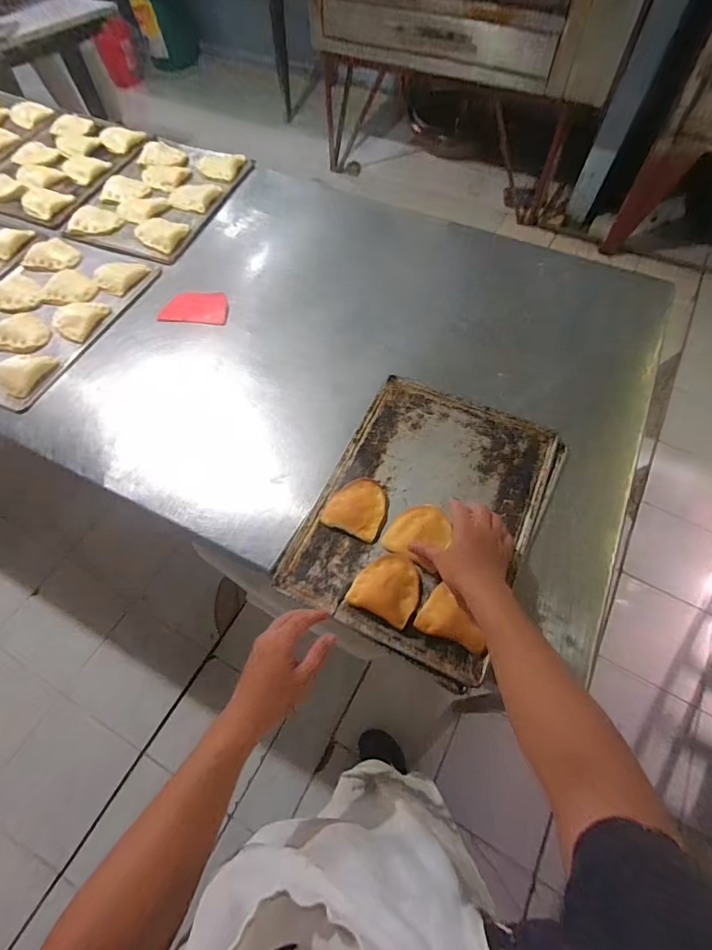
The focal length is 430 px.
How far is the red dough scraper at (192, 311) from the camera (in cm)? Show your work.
Edge pixels: (159, 312), (228, 315)
Real size ~ 15.2 cm
Apparent size = sqrt((228 - 159)**2 + (315 - 312)**2) = 69 px
Depth = focal length * real size / apparent size = 430 * 15.2 / 69 = 94.7 cm
